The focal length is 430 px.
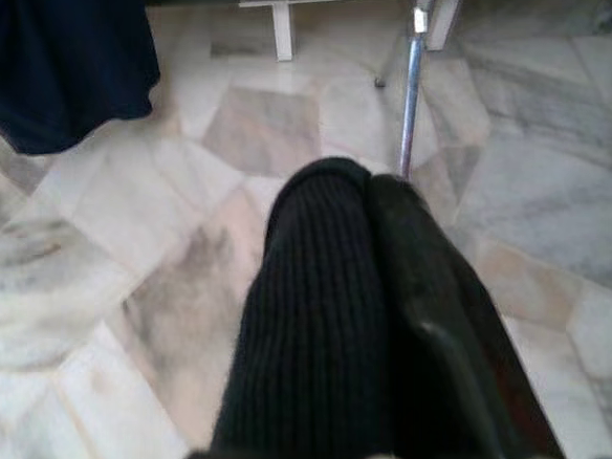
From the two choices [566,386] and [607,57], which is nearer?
[566,386]

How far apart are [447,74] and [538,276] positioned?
1.711ft

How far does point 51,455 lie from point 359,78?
3.177ft

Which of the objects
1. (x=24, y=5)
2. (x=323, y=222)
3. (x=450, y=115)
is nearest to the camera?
(x=323, y=222)

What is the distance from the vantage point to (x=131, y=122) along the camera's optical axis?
3.221 feet

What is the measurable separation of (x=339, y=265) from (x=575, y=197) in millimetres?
967

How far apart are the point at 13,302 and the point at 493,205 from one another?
94.8 centimetres

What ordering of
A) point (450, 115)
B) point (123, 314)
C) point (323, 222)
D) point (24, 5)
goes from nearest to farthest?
point (323, 222), point (24, 5), point (123, 314), point (450, 115)

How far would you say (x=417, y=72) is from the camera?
2.289 ft

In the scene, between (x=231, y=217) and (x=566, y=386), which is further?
(x=231, y=217)

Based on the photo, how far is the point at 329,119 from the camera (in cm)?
96.6

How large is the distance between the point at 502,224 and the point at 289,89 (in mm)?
565

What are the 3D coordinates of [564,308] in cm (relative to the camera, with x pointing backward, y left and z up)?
(-76.7, -45.9, -14.0)

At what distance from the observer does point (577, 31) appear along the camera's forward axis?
1083 millimetres

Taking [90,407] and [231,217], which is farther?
[231,217]

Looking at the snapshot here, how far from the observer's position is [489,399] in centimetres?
7.8

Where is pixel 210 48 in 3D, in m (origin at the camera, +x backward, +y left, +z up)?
(-1.095, 0.253, 0.476)

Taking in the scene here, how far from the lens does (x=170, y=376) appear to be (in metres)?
0.720

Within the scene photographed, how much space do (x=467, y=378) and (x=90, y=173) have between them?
0.988m

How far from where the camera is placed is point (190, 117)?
3.222 feet

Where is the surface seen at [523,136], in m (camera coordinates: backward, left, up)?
(-0.931, -0.476, 0.203)

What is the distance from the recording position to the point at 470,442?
0.074 meters

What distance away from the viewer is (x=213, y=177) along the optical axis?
902 mm
